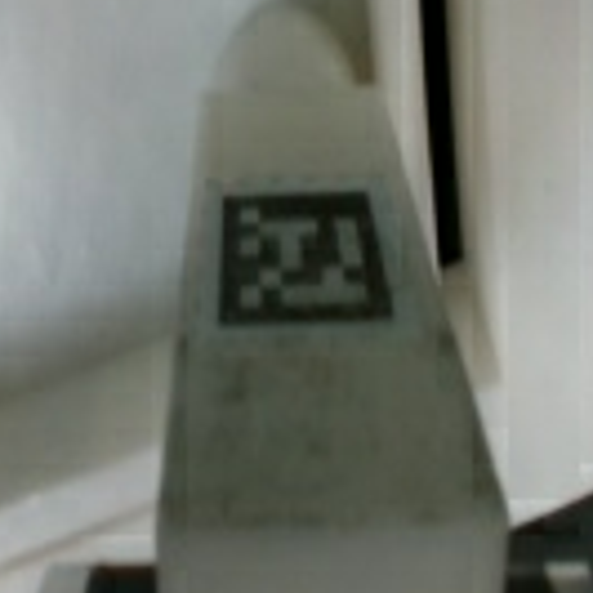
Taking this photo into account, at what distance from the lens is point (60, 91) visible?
0.466ft

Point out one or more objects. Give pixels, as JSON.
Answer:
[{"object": "leg", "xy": [314, 421]}]

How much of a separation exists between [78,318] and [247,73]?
5.1cm

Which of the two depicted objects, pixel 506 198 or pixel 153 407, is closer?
pixel 506 198

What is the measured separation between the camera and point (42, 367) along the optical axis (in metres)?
0.16

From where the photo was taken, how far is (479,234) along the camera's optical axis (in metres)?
0.13

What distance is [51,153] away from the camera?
0.14m

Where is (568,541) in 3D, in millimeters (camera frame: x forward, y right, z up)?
(177, 66, -34)

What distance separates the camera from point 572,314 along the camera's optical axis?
13.2cm

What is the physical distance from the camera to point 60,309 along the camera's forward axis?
0.508 ft

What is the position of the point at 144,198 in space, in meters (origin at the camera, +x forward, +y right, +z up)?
(0.149, -0.032, 0.012)

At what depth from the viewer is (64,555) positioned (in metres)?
0.14

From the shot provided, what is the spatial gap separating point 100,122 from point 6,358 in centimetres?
4.0

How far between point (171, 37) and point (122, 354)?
1.71 inches

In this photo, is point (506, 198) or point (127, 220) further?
point (127, 220)

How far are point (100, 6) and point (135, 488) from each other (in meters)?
0.06

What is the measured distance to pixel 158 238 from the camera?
0.497 ft
